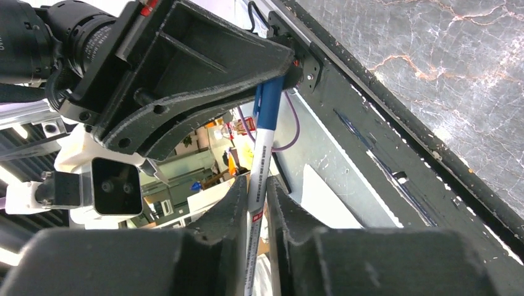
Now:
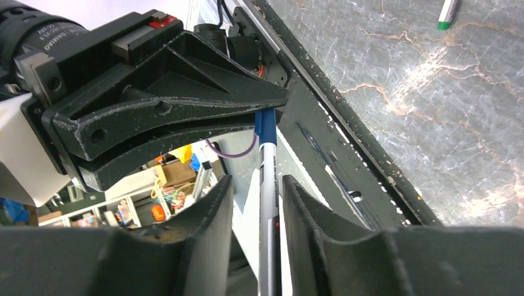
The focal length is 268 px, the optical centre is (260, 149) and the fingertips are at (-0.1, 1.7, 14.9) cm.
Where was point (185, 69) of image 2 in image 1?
[182, 53]
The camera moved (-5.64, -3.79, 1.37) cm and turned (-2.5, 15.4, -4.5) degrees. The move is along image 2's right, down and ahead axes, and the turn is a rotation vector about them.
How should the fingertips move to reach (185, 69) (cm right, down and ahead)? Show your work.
In image 1: (182, 53)
Lens distortion: small
With the camera's turn undone = (182, 53) rotated by (2.5, -15.4, 4.5) degrees = (103, 17)
Shift in x = 103 - 185 = -82 px
Pixels from centre = 103 - 260 = -157 px
Depth = (focal length × move right - pixels from centre × move ahead) / shift = (268 × (-5.64) - (-157) × 1.37) / (-82) = (-1511.52 - (-215.09)) / (-82) = -1296.43 / (-82) = 15.8 cm
Right of the camera = (x - centre x) × depth / focal length = (185 - 260) × 15.8 / 268 = -4.4 cm
Down from the camera = (y - centre y) × depth / focal length = (69 - 149) × 15.8 / 268 = -4.7 cm
Offset = (right, down, depth) - fingertips = (-4.4, -4.7, 15.8) - (-0.1, 1.7, 14.9) = (-4.3, -6.4, 0.9) cm
Would closing now pinch that exact spot? no
